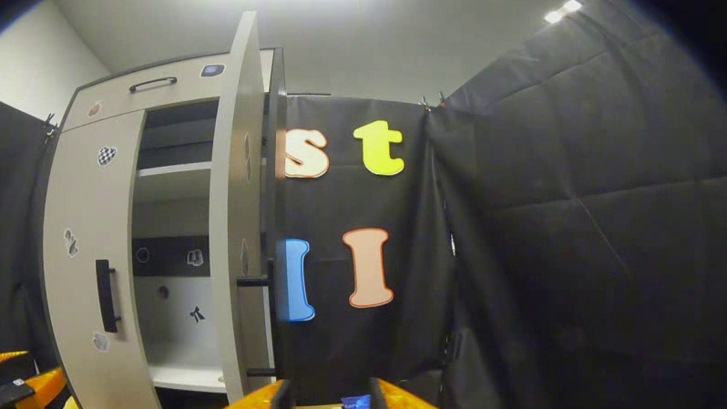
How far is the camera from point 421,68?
1.232 metres

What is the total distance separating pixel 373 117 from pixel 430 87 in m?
0.338

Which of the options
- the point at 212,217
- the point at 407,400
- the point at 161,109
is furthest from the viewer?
the point at 161,109

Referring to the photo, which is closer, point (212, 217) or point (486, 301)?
point (212, 217)

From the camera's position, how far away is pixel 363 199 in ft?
3.429

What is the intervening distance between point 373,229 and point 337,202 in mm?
165

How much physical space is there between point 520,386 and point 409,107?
1196mm

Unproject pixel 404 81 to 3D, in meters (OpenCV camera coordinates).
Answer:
(0.196, -0.636, 1.214)

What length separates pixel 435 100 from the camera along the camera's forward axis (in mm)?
1201

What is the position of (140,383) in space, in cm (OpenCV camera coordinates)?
(-40.6, 34.7, 32.0)

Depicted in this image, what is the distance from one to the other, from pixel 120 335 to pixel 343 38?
1.531 metres

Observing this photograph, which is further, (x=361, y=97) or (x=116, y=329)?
(x=361, y=97)

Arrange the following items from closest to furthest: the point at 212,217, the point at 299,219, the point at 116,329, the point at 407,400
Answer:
the point at 407,400
the point at 212,217
the point at 116,329
the point at 299,219

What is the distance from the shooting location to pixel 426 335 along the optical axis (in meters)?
0.942

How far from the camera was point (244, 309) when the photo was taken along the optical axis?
0.232m

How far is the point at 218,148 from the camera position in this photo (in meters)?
0.207

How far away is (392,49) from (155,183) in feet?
4.053

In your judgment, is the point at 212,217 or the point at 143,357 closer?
the point at 212,217

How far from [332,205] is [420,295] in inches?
18.73

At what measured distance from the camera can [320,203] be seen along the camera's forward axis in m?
1.008

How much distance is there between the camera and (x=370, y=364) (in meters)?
0.911

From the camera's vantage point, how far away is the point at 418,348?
93.8cm

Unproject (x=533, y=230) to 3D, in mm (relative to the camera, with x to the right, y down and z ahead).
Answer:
(417, 51, 632)
